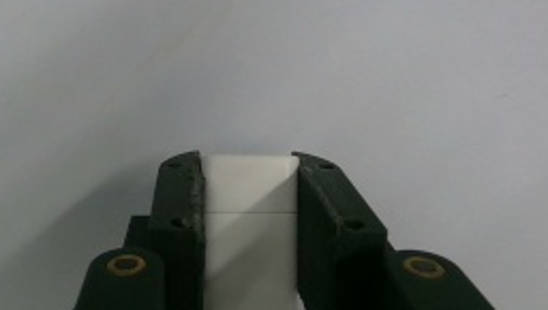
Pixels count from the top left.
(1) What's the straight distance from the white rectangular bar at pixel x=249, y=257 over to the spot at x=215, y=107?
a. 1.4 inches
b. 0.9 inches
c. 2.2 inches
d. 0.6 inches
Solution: c. 2.2 inches
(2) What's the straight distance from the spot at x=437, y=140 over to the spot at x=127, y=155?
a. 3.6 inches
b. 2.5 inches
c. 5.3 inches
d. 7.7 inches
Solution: a. 3.6 inches
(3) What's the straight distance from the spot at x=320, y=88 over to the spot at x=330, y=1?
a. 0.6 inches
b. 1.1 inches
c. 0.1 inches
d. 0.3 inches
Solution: b. 1.1 inches
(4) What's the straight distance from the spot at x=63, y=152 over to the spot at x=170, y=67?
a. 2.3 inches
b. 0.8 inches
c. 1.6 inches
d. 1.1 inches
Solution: c. 1.6 inches
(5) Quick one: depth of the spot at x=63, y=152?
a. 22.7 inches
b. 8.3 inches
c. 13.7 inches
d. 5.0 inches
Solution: d. 5.0 inches
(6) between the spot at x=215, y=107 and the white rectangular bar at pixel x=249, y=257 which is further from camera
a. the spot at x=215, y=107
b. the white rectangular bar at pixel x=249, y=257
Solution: a. the spot at x=215, y=107
